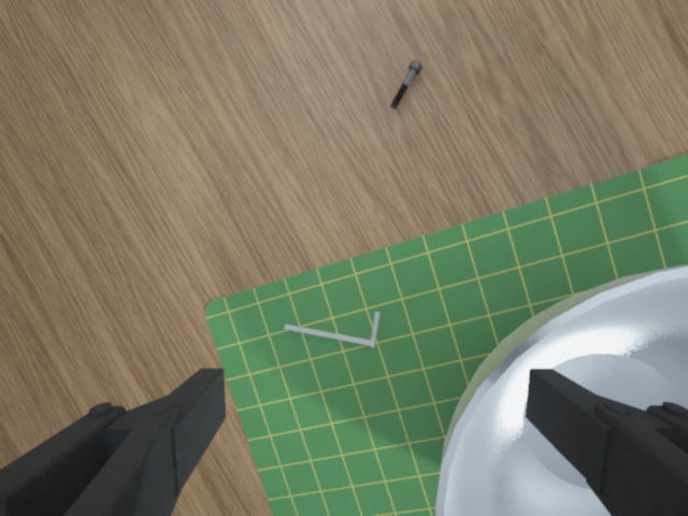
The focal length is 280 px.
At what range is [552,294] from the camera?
0.496ft

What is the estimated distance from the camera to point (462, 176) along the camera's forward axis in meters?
0.15

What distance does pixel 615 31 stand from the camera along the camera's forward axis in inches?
5.39

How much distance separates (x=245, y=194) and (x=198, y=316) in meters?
0.09

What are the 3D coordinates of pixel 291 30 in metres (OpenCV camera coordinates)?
(-0.030, -0.129, 0.161)

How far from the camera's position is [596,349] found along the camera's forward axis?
14.6 centimetres

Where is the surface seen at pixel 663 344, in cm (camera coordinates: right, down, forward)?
(15.7, 4.3, 13.9)

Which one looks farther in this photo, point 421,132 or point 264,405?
point 264,405

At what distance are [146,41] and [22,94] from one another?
10.1cm

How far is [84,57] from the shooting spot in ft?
0.60

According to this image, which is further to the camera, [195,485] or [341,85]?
[195,485]

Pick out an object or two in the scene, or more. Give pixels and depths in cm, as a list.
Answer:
- bolt (413,71): 14.8 cm
- bowl (586,349): 14.7 cm
- hex key (341,337): 16.9 cm

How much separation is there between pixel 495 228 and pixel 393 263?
0.188ft

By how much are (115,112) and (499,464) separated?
31.2 cm

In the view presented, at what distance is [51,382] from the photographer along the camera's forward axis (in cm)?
21.2

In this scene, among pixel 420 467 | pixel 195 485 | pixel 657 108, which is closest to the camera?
pixel 657 108

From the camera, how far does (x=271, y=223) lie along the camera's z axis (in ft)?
0.57

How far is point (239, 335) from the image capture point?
0.599 ft
